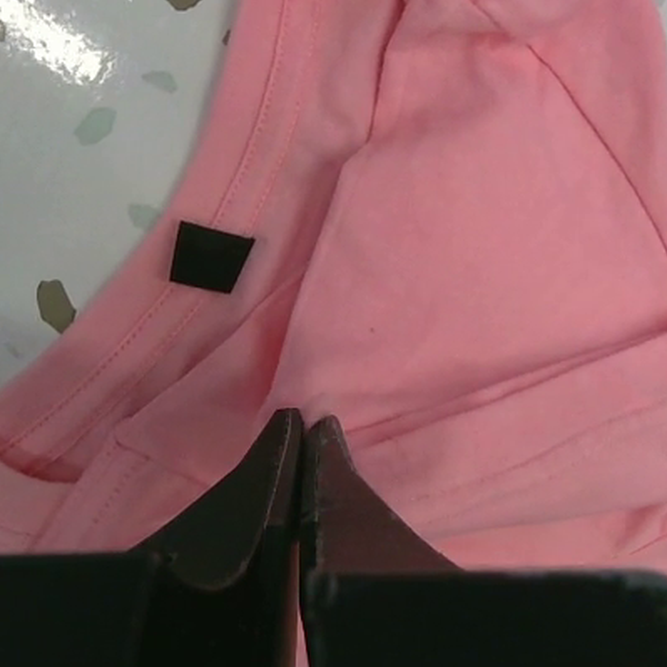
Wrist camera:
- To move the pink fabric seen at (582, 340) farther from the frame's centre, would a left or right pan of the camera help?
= left
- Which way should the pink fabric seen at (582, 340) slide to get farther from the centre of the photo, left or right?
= right
